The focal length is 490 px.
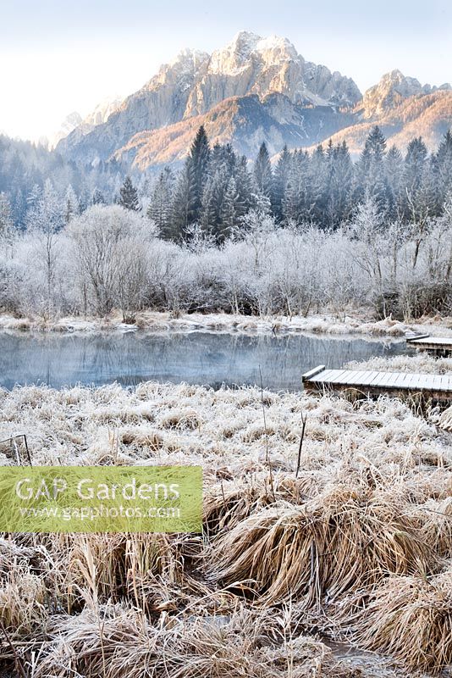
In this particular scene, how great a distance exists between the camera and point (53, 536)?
2.80 metres

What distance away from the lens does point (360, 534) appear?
8.74ft

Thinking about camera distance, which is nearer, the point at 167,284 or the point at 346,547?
the point at 346,547

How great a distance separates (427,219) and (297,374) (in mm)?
20059

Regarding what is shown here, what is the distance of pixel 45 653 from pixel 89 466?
1809 millimetres

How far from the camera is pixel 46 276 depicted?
76.8ft

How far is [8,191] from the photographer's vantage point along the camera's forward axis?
57656mm

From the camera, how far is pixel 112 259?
881 inches

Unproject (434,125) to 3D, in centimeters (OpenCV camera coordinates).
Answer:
(3062, -3124, 7256)

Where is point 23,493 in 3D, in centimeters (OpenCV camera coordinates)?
(-133, 101, 324)

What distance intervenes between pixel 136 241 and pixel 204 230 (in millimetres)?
11153

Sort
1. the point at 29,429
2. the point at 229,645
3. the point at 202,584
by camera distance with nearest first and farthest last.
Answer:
the point at 229,645
the point at 202,584
the point at 29,429

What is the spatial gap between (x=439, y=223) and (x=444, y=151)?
2014 cm

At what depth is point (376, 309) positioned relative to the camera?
23000 millimetres

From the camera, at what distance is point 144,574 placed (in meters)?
2.53

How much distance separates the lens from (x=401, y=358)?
33.3 feet

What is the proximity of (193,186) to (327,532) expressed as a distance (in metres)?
38.3

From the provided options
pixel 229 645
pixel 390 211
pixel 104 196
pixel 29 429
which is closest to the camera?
pixel 229 645

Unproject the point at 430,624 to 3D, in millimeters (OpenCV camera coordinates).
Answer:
(845, 1177, 2043)

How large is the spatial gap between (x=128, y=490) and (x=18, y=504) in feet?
2.29

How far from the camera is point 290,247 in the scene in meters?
26.3

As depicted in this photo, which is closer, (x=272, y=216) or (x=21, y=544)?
(x=21, y=544)

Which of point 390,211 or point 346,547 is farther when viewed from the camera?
point 390,211
